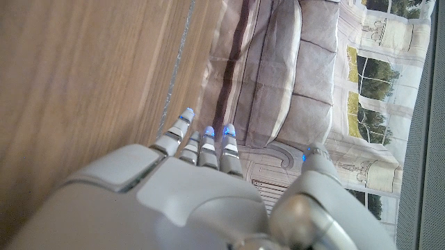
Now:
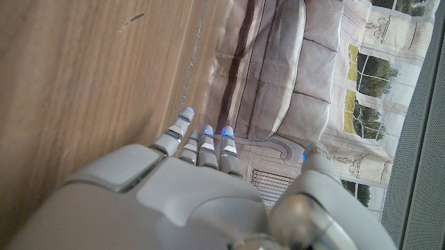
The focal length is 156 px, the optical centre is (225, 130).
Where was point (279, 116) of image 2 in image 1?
[278, 120]
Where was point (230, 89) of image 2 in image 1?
[225, 93]
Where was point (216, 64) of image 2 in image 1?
[210, 68]
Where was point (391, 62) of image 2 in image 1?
[391, 64]
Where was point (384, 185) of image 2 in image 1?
[395, 194]
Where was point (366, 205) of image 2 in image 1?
[378, 218]
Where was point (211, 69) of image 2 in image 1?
[204, 73]
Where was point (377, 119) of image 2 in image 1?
[382, 123]
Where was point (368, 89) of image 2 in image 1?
[369, 92]
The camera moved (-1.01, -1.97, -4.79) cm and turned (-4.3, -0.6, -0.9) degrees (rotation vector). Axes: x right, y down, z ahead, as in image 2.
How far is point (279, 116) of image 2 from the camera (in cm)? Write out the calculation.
Same point in image 1: (278, 120)
Lens distortion: small
Corrected for the turn = (278, 120) rotated by (4.3, 0.6, 0.9) degrees = (280, 109)
Disparity in y = 109 - 116 = -7 px, too small to triangulate
Estimated depth ≈ 54.6 cm
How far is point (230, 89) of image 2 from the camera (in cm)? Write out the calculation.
Same point in image 1: (225, 93)
Lens distortion: small
Corrected for the turn = (225, 93) rotated by (4.3, 0.6, 0.9) degrees = (227, 80)
Disparity in y = 80 - 89 = -9 px, too small to triangulate
Estimated depth ≈ 57.3 cm
